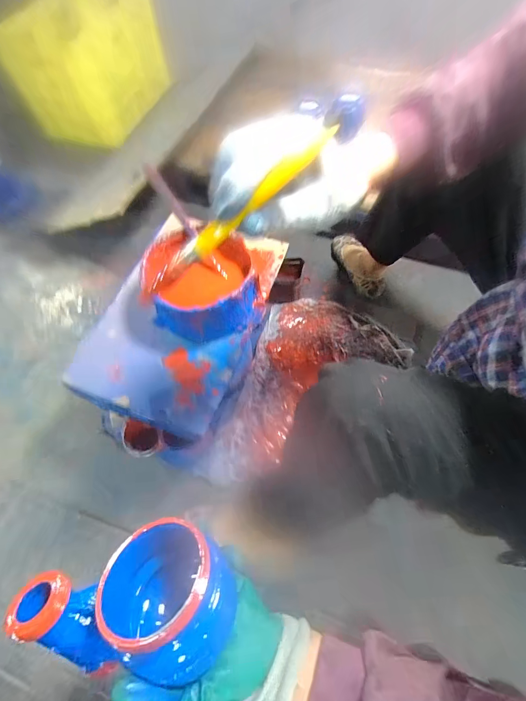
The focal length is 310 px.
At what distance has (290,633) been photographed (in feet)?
0.910

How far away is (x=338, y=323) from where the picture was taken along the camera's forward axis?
0.770m

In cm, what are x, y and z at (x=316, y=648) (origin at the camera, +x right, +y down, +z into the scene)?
(4.6, 25.6, 27.0)

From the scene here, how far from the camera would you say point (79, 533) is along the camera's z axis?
614mm

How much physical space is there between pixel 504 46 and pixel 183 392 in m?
0.501

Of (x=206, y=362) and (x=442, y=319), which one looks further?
(x=442, y=319)

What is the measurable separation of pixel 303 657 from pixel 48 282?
1008 millimetres

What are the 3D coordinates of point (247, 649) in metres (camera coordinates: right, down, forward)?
(-0.013, 0.245, 0.258)

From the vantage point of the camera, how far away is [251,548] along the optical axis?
0.587m

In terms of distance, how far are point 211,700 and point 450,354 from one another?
1.578ft

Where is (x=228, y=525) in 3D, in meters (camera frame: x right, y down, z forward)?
(-0.066, 0.336, 0.601)

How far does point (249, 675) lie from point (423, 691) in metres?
0.130

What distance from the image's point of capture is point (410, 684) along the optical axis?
0.233 meters

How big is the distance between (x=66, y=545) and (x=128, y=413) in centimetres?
35.5

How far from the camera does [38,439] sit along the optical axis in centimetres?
70.0

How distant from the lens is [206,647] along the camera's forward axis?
242 mm

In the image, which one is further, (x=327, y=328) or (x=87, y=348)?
(x=327, y=328)

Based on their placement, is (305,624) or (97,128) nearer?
(305,624)

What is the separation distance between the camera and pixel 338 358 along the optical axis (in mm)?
734

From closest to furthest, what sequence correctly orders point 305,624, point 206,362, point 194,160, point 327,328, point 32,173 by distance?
point 305,624
point 206,362
point 327,328
point 194,160
point 32,173

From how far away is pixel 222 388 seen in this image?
482 mm

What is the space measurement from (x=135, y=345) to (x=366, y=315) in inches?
21.15

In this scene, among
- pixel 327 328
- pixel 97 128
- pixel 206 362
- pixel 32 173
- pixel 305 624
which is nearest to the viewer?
pixel 305 624
